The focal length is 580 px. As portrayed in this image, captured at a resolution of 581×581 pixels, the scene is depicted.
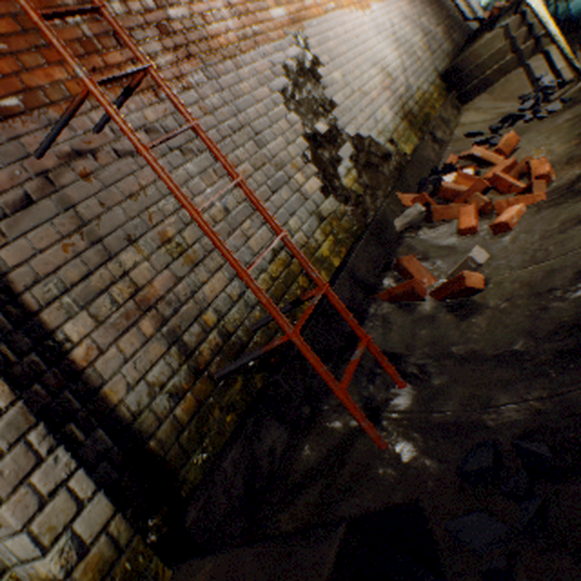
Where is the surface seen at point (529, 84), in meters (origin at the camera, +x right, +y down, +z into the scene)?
(2.80, -2.48, 7.59)

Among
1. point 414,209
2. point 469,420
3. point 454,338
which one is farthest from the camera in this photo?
point 414,209

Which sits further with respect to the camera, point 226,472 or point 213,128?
point 213,128

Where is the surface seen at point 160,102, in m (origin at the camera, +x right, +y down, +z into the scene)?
(-0.76, -1.08, 3.28)

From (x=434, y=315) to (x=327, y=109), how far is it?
7.88 ft

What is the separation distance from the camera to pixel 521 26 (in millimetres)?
8222

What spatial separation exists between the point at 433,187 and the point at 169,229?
9.88ft

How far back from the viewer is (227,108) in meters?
3.84

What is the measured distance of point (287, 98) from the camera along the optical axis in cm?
454

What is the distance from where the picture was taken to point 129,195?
108 inches

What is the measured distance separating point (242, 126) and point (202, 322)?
5.56 feet

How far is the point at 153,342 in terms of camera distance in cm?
243

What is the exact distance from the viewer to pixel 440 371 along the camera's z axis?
2.87 metres

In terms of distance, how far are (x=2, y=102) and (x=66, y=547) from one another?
185 cm

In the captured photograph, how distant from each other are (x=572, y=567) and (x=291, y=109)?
361 cm

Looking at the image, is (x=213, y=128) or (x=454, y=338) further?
(x=213, y=128)

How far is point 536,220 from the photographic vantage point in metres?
4.03

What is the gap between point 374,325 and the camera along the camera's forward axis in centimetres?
339

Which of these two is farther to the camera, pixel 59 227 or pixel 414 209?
pixel 414 209

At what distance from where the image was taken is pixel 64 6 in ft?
9.67

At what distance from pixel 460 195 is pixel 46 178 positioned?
3.42m

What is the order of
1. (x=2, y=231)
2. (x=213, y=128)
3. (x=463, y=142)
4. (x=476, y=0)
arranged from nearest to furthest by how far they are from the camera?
1. (x=2, y=231)
2. (x=213, y=128)
3. (x=463, y=142)
4. (x=476, y=0)

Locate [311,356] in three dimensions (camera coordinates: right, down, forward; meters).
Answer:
(0.07, 0.27, 2.38)
